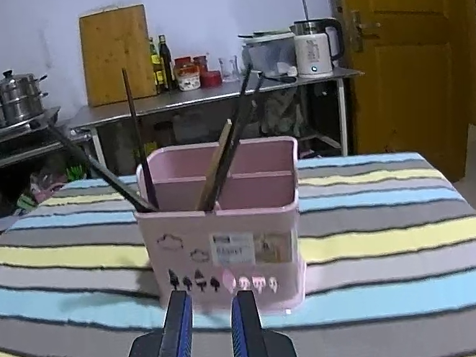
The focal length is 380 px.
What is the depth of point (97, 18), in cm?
152.9
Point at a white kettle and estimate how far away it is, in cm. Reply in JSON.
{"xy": [312, 41], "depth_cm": 133.9}
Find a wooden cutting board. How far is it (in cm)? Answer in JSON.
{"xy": [116, 35], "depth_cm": 155.6}
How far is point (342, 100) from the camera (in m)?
1.462
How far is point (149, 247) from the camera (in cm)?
34.9
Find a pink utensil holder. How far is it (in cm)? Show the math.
Position in the image: (243, 246)
Endpoints: (142, 233), (298, 223)
Span in the image = sqrt((298 - 142)^2 + (233 - 223)^2) = 156 px
Actual span: about 13.8 cm
Distance from the camera = focal length * actual span / span in the image = 380 * 13.8 / 156 = 33.6 cm
